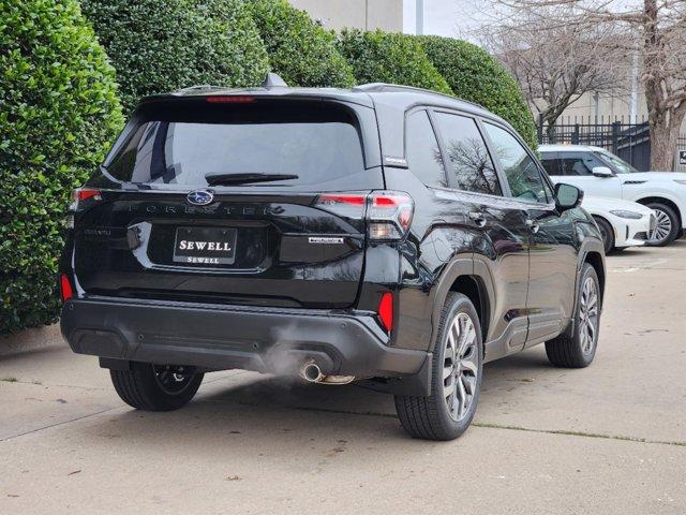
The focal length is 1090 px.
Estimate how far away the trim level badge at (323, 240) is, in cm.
498.8
